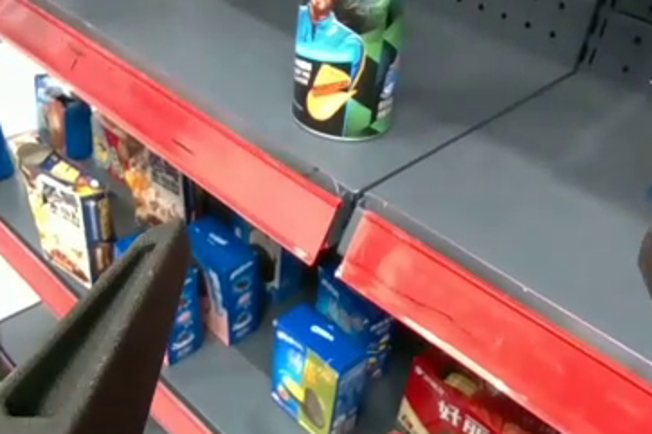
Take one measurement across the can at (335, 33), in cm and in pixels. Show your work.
Real span: about 6.1 cm
Endpoints: (295, 30), (401, 40)
Apparent span = sqrt((401 - 295)^2 + (40 - 30)^2) = 106 px
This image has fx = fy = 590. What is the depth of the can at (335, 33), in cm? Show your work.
Depth = focal length * real span / apparent span = 590 * 6.1 / 106 = 34.0 cm
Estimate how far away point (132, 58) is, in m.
0.417
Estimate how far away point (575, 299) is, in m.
0.286
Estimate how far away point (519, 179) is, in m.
0.365
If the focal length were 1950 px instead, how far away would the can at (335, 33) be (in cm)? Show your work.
Depth = focal length * real span / apparent span = 1950 * 6.1 / 106 = 112.2 cm
